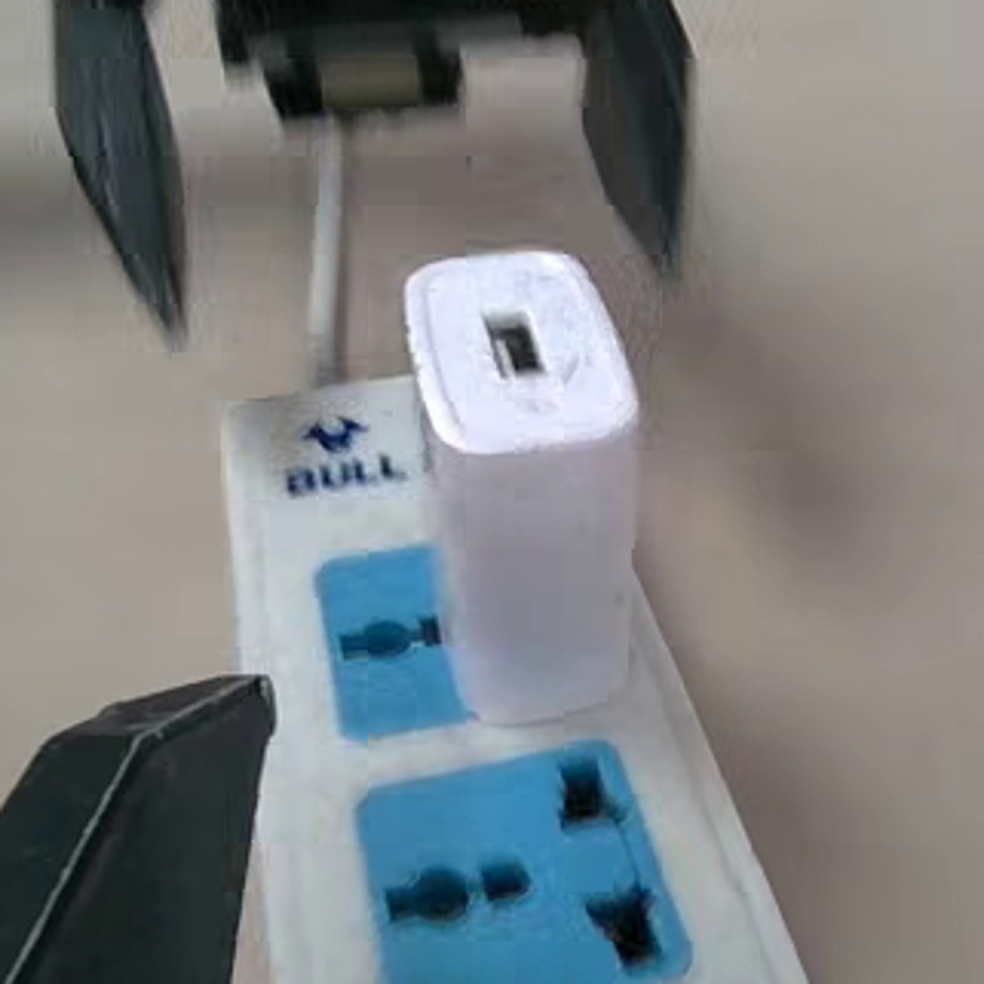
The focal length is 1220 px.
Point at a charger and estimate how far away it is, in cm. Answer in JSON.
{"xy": [525, 522], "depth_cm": 13.8}
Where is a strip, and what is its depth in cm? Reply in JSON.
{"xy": [501, 905], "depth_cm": 14.5}
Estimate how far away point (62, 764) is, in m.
0.073
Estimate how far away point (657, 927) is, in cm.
14.4
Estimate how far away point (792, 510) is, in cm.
24.2
